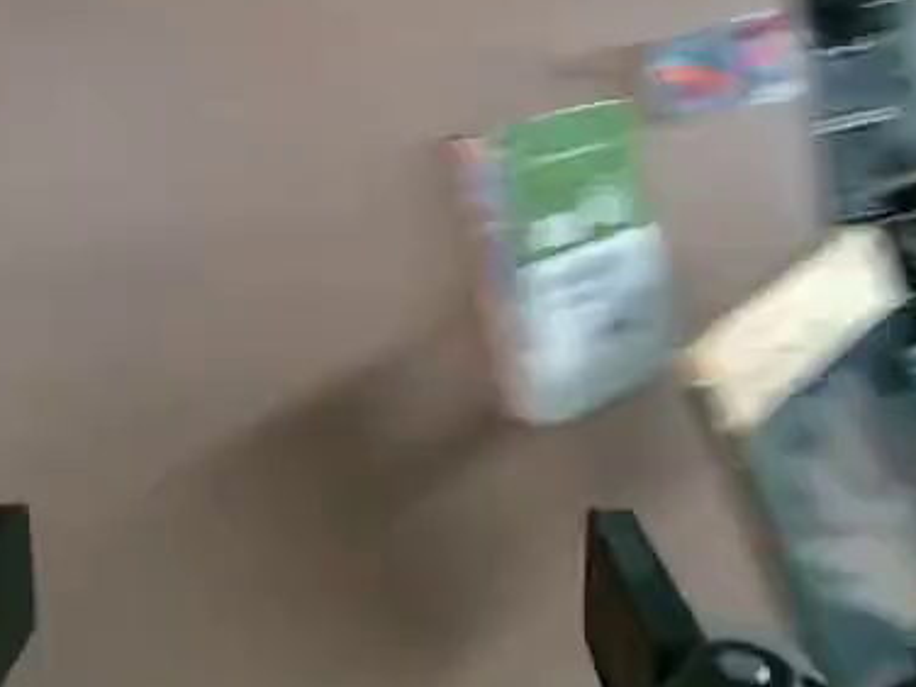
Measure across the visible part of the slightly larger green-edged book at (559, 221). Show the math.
True size ≈ 23.2 cm
Edges: (538, 117), (599, 406)
Size in the image = √((599 − 538)² + (406 − 117)²) = 295 px
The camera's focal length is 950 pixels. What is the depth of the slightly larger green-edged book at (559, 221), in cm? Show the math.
Depth = focal length × true size / size in the image = 950 × 23.2 / 295 = 74.7 cm
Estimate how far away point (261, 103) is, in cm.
60.5
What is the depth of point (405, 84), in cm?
68.8
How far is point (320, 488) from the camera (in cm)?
61.1
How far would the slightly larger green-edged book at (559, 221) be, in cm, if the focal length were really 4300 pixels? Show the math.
Depth = focal length × true size / size in the image = 4300 × 23.2 / 295 = 338.2 cm
